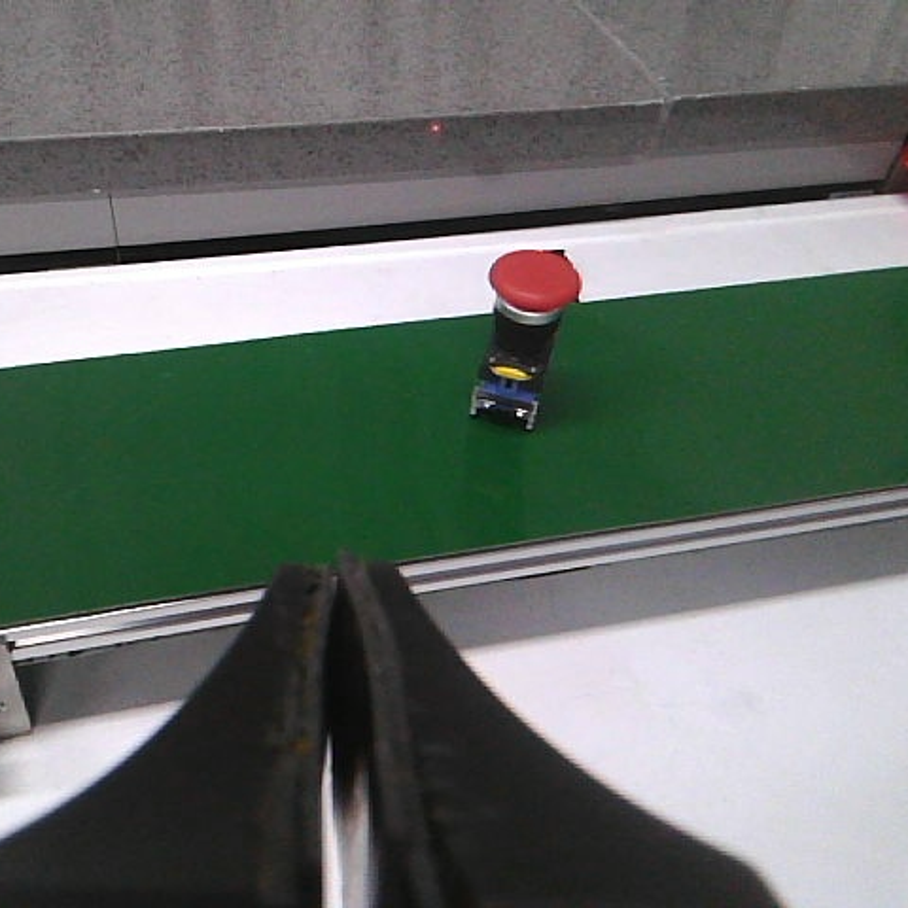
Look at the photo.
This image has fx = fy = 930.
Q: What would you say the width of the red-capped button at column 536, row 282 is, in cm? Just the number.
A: 3.5
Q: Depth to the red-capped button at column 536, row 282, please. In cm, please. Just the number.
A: 36.9
